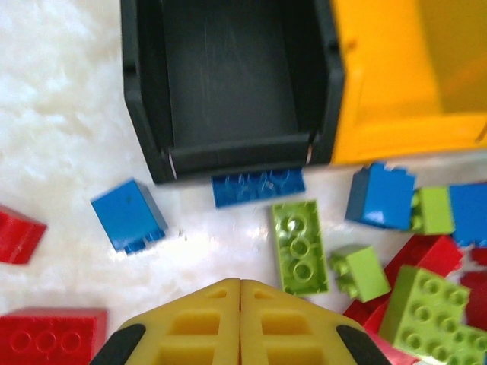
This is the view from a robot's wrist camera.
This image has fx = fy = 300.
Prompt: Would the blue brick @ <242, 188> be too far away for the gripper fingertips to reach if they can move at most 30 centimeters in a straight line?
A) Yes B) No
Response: B

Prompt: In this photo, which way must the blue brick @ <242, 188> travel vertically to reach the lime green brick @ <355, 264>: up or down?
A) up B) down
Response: B

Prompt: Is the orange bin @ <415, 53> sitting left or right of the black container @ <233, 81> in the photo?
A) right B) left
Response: A

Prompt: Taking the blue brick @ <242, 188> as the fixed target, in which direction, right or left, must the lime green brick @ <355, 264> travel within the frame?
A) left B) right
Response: A

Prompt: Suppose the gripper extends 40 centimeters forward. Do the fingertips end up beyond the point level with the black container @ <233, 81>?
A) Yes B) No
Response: A

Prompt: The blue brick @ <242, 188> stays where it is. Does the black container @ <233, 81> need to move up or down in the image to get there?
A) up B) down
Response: B

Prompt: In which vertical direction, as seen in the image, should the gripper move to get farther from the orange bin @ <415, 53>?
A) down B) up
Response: A

